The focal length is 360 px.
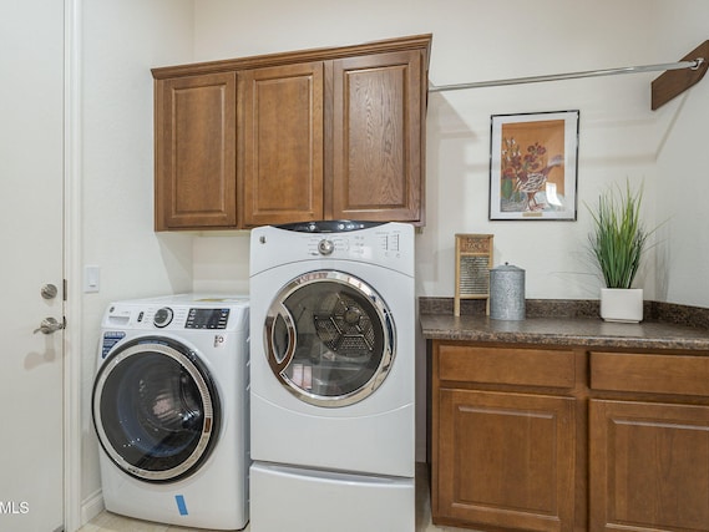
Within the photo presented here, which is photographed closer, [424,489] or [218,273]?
[424,489]

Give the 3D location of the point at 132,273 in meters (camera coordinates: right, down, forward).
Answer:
(-1.21, 0.04, 1.90)

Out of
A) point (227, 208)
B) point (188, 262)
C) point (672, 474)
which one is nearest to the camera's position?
point (672, 474)

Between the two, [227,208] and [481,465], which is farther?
[227,208]

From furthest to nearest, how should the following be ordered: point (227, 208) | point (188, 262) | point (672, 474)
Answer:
point (188, 262), point (227, 208), point (672, 474)

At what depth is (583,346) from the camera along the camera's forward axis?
58.2 inches

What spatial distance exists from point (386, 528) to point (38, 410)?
1498 millimetres

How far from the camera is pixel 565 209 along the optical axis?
210cm

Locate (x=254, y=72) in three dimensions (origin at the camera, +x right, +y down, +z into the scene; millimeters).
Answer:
(-540, -1038, 1907)

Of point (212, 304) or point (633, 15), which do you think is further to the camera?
point (633, 15)

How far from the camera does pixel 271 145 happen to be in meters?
1.89

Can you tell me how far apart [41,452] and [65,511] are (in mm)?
322

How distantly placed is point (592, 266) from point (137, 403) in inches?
96.9

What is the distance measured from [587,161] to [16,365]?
9.51 ft

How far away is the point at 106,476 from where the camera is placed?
1.61m

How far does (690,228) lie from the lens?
70.2 inches

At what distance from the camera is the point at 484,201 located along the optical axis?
2.17m

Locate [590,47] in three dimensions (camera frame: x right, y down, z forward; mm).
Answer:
(1316, -1224, 2084)

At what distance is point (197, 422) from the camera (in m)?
1.52

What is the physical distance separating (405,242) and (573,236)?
1.21 metres

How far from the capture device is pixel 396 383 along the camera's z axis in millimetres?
1453

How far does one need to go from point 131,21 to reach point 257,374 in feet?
6.53

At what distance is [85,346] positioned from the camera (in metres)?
1.61
